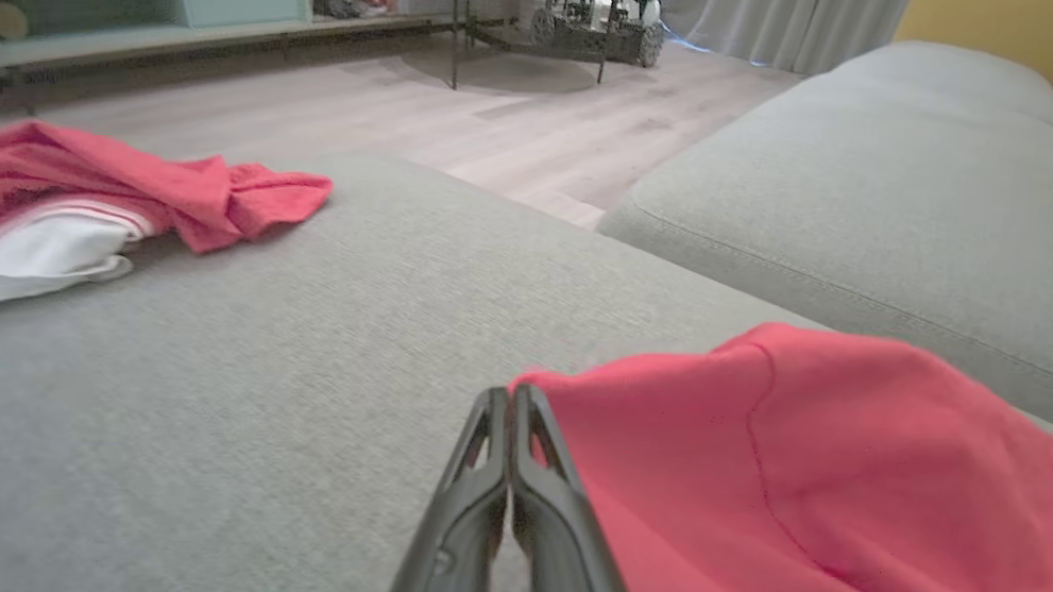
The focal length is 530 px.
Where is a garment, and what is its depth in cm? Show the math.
Location: (7, 214)
Endpoints: (66, 128), (100, 279)
Size in pixels = sqrt((100 - 66)**2 + (279 - 128)**2) = 155 px
Physical size ~ 8.7 cm
Distance from the camera = focal length * physical size / size in pixels = 530 * 8.7 / 155 = 29.7 cm
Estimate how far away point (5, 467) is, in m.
0.20
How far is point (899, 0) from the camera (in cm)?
255.5
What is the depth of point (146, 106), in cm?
163.7
